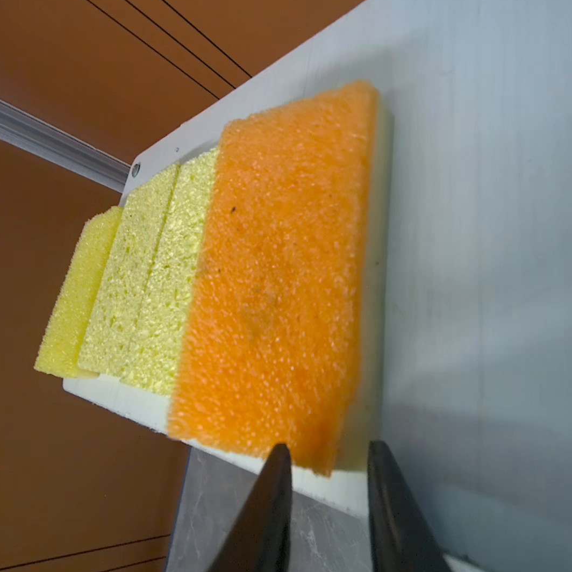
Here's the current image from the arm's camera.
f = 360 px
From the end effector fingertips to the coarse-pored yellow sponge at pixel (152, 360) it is 11 cm.
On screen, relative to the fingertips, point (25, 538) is lower.
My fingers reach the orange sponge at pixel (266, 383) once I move 2 cm to the left, 1 cm up and 2 cm forward.
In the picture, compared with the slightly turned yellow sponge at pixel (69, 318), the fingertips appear lower.
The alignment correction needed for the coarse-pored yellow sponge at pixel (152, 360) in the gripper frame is 8 cm to the left and 3 cm down.
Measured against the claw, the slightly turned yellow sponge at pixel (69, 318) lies left.
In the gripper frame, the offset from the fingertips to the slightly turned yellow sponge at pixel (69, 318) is 18 cm to the left, 7 cm down and 15 cm forward.
